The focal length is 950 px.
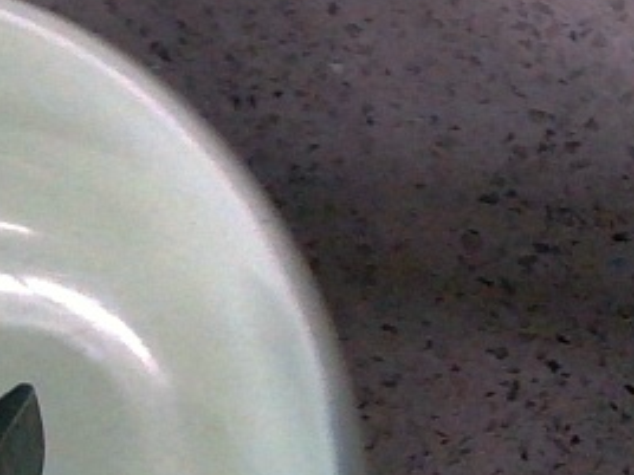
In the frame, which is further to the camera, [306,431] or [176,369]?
[176,369]

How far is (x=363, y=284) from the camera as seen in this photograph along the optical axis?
0.481ft

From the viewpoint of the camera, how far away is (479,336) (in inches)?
5.63

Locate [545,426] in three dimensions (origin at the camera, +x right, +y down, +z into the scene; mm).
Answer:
(34, 28, 140)

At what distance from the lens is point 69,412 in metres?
0.15

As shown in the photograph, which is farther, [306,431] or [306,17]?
[306,17]

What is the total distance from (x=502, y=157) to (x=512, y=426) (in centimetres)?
4.1

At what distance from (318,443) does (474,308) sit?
2.37 inches

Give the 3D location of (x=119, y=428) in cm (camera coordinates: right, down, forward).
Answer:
(-3.0, 2.9, 14.5)

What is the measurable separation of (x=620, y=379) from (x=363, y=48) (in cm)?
6.5

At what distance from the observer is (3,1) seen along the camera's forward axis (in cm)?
10.0

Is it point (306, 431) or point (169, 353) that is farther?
point (169, 353)

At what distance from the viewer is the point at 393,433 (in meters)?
0.14

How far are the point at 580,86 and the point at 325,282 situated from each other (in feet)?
0.17

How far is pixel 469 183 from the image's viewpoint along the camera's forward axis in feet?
0.48

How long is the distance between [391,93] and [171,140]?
61mm

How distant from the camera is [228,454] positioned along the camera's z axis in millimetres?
143

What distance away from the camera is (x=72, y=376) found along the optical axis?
0.15 m

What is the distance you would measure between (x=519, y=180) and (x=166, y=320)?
5.8 cm

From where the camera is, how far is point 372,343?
0.475ft

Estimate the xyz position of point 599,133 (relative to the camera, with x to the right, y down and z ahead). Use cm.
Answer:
(4.4, -1.6, 14.5)
